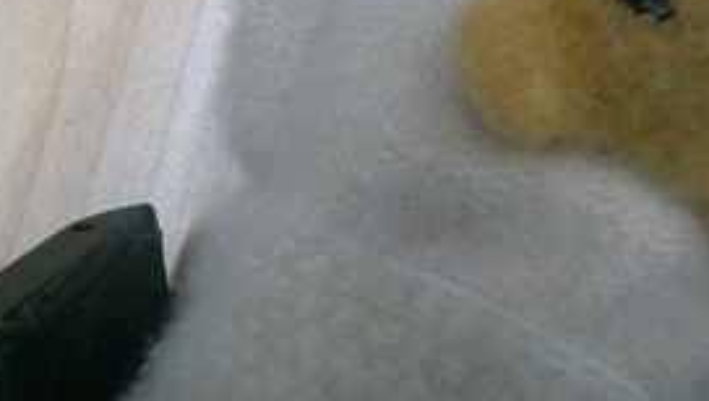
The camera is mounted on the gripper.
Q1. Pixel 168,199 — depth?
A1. ~9.8cm

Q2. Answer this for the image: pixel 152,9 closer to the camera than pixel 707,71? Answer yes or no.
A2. No

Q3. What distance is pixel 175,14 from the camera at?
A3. ~10.4cm

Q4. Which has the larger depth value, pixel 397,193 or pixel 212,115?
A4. Pixel 212,115

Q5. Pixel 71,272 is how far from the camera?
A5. ~6.6cm

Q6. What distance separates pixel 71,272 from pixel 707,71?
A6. ~6.8cm

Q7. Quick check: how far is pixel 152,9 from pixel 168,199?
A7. ~3.5cm

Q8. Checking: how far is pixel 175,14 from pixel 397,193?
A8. ~7.1cm

